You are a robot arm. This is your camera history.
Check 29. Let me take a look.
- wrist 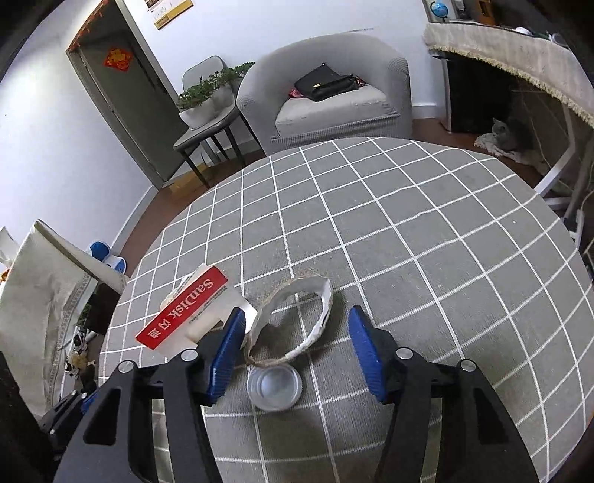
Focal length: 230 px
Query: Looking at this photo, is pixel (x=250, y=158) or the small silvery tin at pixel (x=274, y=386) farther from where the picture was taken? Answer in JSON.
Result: {"result": "pixel (x=250, y=158)"}
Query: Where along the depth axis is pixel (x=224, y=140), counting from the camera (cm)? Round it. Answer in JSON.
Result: {"result_cm": 155}
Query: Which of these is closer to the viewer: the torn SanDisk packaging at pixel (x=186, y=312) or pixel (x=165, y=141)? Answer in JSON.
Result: {"result": "torn SanDisk packaging at pixel (x=186, y=312)"}
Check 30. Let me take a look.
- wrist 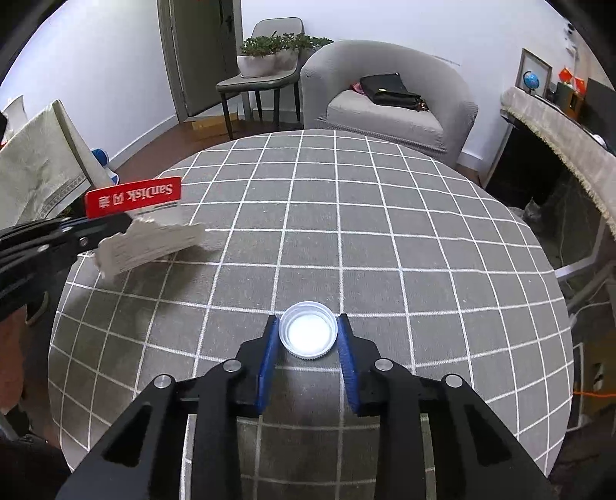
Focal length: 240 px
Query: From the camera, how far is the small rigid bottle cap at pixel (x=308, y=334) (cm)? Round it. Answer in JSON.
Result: {"result_cm": 12}
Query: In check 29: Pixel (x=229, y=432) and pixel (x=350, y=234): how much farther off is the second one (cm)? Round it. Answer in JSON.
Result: {"result_cm": 6}
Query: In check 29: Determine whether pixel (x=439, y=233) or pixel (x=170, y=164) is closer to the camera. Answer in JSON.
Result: {"result": "pixel (x=439, y=233)"}
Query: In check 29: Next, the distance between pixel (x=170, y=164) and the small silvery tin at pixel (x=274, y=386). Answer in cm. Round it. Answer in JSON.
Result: {"result_cm": 265}
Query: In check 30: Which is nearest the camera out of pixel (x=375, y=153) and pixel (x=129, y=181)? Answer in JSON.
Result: {"result": "pixel (x=375, y=153)"}
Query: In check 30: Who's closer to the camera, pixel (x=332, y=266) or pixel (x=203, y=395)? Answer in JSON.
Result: {"result": "pixel (x=203, y=395)"}
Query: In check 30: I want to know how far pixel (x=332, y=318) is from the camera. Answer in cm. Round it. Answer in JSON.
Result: {"result_cm": 12}
